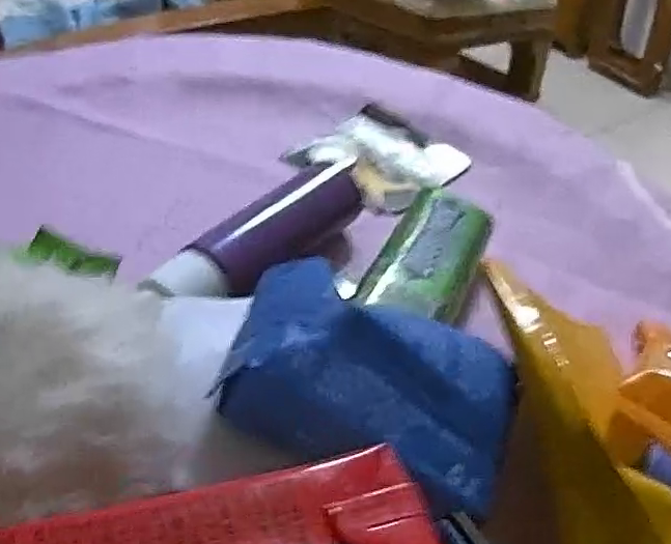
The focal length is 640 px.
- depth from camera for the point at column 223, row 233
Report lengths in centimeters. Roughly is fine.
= 21
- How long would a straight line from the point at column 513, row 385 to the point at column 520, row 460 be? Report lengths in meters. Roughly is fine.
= 0.02
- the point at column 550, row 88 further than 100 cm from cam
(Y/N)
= Y
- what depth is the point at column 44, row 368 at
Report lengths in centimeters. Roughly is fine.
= 12
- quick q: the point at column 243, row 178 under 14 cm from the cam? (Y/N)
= N
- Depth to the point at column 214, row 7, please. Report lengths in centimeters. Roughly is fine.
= 99
